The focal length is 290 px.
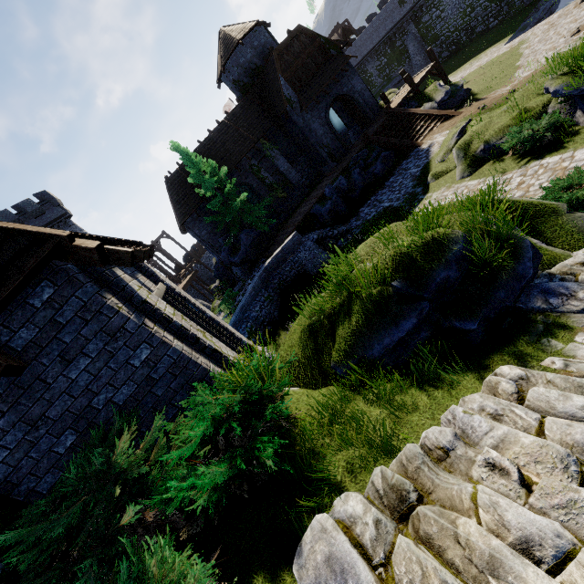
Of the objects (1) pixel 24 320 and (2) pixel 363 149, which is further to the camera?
(2) pixel 363 149

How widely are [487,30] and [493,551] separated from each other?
51033 mm

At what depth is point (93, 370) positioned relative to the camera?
4.25m

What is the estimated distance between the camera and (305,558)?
2338 millimetres

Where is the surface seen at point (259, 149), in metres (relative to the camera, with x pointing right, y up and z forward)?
(-2.69, 11.85, 24.23)

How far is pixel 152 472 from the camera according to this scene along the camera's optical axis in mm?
3428

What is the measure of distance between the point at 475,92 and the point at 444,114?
21.2 feet

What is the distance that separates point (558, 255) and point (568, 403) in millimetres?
3978

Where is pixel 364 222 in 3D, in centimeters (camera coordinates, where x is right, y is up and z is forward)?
(443, 426, 1783)

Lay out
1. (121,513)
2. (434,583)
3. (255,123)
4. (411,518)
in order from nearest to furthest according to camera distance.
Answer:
(434,583) → (411,518) → (121,513) → (255,123)

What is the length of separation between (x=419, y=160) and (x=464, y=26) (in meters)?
32.9

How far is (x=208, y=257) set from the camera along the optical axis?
4966 cm

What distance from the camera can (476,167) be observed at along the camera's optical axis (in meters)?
12.3

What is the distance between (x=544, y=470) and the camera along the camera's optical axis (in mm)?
2418

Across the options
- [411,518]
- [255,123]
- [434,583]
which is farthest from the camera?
[255,123]

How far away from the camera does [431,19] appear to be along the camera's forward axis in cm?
3738

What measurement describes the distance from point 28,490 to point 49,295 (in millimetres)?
2850

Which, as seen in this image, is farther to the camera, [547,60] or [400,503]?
[547,60]

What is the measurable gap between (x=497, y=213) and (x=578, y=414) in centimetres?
316

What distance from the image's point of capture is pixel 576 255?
5.38 m

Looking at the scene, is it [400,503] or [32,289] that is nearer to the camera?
[400,503]

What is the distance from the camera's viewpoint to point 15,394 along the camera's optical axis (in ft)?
13.0

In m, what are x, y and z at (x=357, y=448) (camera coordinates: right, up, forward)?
(0.77, -1.85, 3.45)
